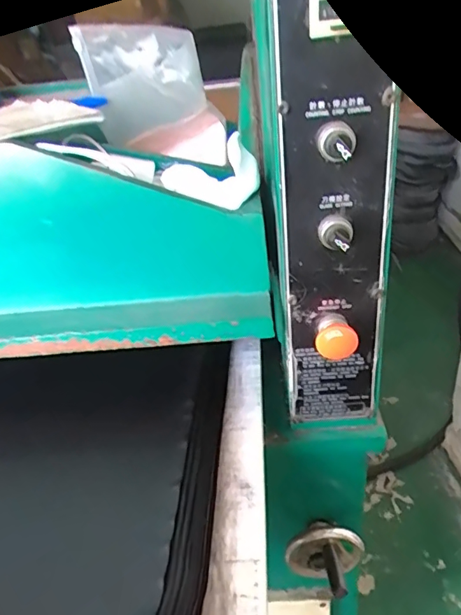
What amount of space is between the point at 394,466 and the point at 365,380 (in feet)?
4.285

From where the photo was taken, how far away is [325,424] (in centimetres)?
56.5

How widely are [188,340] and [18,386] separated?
0.194 meters

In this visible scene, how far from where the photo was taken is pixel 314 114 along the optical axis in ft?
1.275

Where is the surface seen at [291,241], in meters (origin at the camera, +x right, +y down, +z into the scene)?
(0.056, -0.060, 0.450)

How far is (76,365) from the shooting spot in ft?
1.671

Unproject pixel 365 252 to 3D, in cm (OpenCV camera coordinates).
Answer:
(12.3, -5.0, 44.9)

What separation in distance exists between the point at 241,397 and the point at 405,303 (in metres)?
2.027

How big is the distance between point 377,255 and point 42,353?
1.123ft

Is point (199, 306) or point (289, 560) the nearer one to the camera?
point (199, 306)

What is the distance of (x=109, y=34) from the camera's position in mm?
558

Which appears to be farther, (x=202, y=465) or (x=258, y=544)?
(x=202, y=465)

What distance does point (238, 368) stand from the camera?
2.011 ft

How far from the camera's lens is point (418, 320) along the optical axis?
7.844ft

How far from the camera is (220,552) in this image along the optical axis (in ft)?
1.333

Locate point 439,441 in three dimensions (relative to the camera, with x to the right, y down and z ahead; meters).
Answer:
(0.726, 0.467, 1.714)

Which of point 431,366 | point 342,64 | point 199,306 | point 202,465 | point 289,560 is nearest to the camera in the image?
point 342,64

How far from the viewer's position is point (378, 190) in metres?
0.420

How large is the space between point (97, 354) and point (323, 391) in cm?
24.6

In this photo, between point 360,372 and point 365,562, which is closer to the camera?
point 360,372

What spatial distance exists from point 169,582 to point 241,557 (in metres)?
0.073

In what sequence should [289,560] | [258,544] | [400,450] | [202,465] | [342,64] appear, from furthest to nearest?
[400,450]
[289,560]
[202,465]
[258,544]
[342,64]

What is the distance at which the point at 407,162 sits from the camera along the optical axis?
8.501ft
